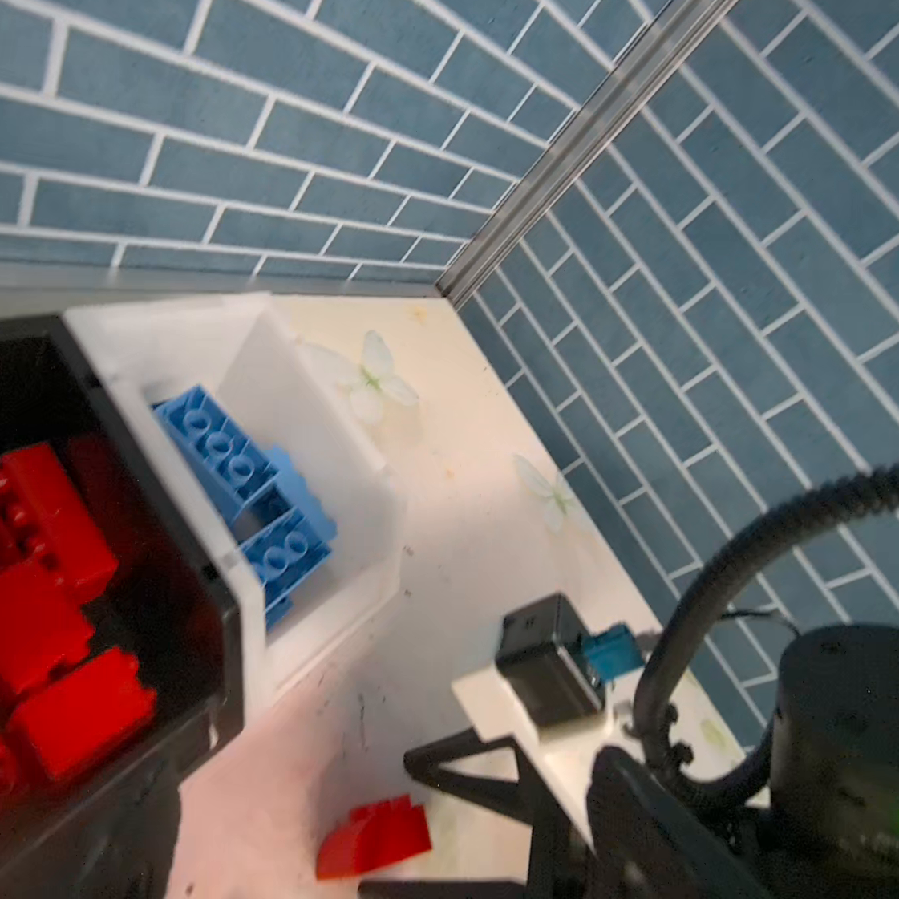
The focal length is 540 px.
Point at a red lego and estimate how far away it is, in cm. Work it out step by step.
Location: (374, 840)
Edge pixels: (318, 853), (427, 822)
Size in pixels = √((427 - 318)² + (853 - 822)²) = 113 px
True size ≈ 5.3 cm
Distance from the camera = focal length · true size / size in pixels = 540 · 5.3 / 113 = 25.3 cm
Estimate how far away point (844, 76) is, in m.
0.447
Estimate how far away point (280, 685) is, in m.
0.252
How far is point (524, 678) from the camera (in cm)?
18.3
